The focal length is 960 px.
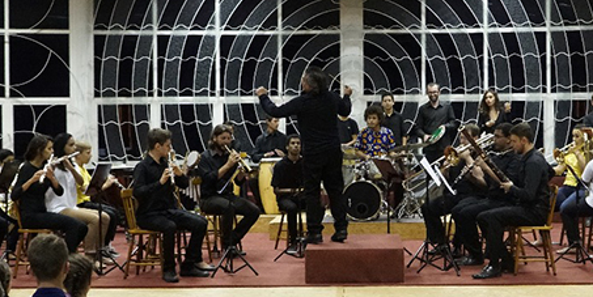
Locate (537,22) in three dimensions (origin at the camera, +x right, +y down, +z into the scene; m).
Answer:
(3.26, -1.70, 12.89)

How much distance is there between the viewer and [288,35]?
1325 cm

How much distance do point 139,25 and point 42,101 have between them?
1.64 metres

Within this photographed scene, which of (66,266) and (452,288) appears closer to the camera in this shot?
(66,266)

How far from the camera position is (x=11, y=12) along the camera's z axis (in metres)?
13.0

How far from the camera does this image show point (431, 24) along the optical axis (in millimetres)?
13124

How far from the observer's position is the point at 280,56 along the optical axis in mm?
13258

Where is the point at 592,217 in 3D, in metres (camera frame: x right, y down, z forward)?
(2.78, 0.65, 8.88)

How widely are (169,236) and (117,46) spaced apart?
5.89 m

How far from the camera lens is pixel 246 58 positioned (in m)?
13.3

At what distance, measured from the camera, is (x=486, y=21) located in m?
13.0

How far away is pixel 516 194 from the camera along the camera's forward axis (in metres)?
7.73

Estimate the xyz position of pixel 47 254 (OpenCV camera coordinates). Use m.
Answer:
(-0.98, 0.42, 3.84)

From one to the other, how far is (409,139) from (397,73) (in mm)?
1112

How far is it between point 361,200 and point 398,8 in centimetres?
419

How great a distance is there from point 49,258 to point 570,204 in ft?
20.0

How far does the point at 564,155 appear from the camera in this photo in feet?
33.0

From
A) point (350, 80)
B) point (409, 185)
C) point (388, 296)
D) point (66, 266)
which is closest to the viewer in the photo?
point (66, 266)

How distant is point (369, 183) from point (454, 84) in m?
3.75

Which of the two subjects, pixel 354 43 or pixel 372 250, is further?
pixel 354 43

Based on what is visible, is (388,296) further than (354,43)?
No

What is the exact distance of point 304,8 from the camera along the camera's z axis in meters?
13.3

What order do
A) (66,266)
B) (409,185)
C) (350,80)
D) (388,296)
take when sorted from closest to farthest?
1. (66,266)
2. (388,296)
3. (409,185)
4. (350,80)
